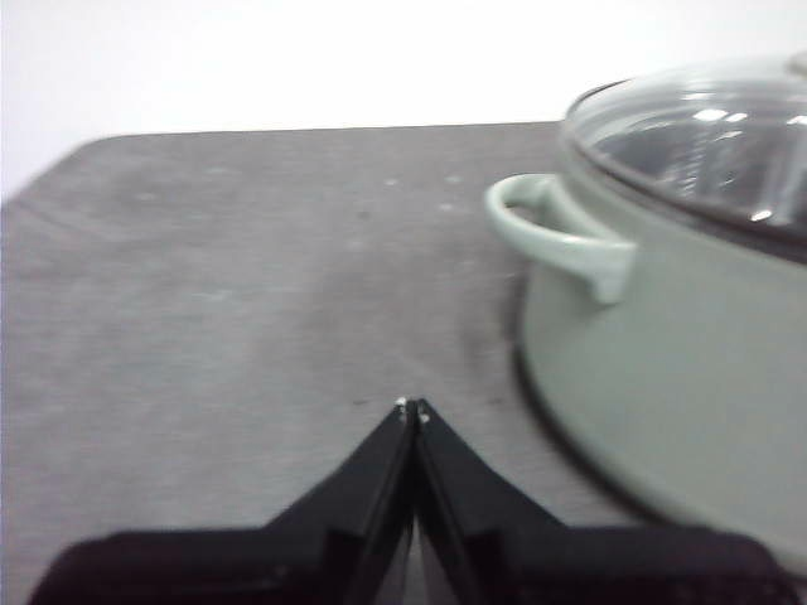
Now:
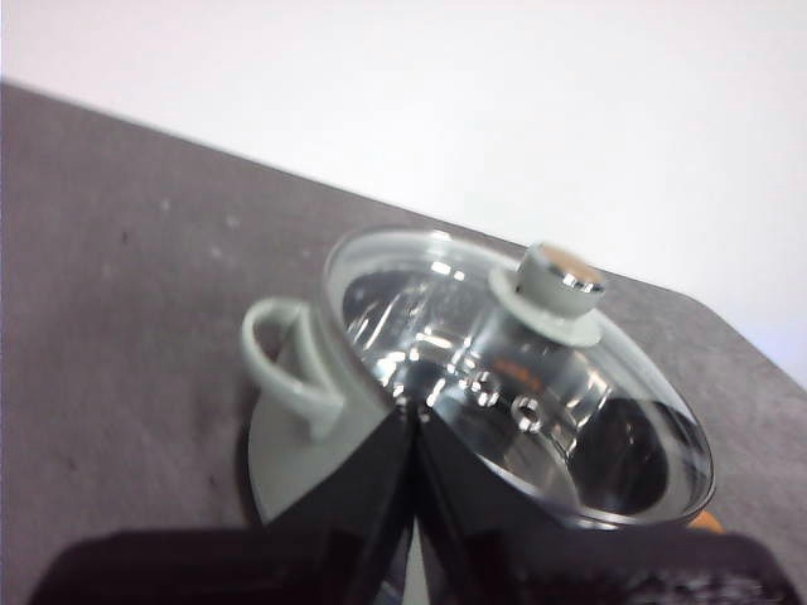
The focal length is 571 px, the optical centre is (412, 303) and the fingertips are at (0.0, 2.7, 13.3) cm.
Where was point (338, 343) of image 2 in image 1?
[607, 181]
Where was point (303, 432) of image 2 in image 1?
[586, 296]
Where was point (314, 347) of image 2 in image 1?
[577, 204]
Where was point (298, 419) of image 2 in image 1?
[575, 278]
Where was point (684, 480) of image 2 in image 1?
out of view
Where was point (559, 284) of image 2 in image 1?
out of view
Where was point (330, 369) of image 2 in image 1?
[605, 218]
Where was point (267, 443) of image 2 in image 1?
[548, 331]
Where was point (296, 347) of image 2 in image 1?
[556, 212]
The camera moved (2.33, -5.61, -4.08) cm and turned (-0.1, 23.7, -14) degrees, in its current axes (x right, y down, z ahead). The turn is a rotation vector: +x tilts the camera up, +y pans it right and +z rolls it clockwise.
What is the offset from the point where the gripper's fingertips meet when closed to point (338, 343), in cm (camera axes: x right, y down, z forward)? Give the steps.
In image 1: (607, 181)
Lens distortion: small
With the camera's turn undone = (607, 181) rotated by (0.1, -23.7, 14) degrees = (388, 207)
Disparity in y = 207 − 343 = -136 px
Pixels from centre = 207 − 303 = -96 px
Depth = (focal length × move down − pixels from centre × move ahead) / disparity = (571 × (-5.61) − (-96) × (-4.08)) / (-136) = (-3203.31 − 391.68) / (-136) = -3594.99 / (-136) = 26.4 cm
Right of the camera = (x − centre x) × depth / focal length = (338 − 412) × 26.4 / 571 = -3.4 cm
Down from the camera = (y − centre y) × depth / focal length = (343 − 303) × 26.4 / 571 = 1.8 cm
From the fingertips = (right, down, depth) − fingertips = (-3.4, 1.8, 26.4) − (0.0, 2.7, 13.3) = (-3.4, -0.9, 13.1) cm
If I closed now, would that point be between the fingertips? no
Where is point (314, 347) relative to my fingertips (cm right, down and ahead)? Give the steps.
In image 1: (577, 204)
Lens distortion: small
With the camera's turn undone = (577, 204) rotated by (0.1, -23.7, 14) degrees = (357, 220)
Disparity in y = 220 − 347 = -127 px
Pixels from centre = 220 − 303 = -83 px
Depth = (focal length × move down − pixels from centre × move ahead) / disparity = (571 × (-5.61) − (-83) × (-4.08)) / (-127) = (-3203.31 − 338.64) / (-127) = -3541.95 / (-127) = 27.9 cm
Right of the camera = (x − centre x) × depth / focal length = (314 − 412) × 27.9 / 571 = -4.8 cm
Down from the camera = (y − centre y) × depth / focal length = (347 − 303) × 27.9 / 571 = 2.1 cm
From the fingertips = (right, down, depth) − fingertips = (-4.8, 2.1, 27.9) − (0.0, 2.7, 13.3) = (-4.8, -0.6, 14.6) cm
If I closed now, would that point be between the fingertips? no
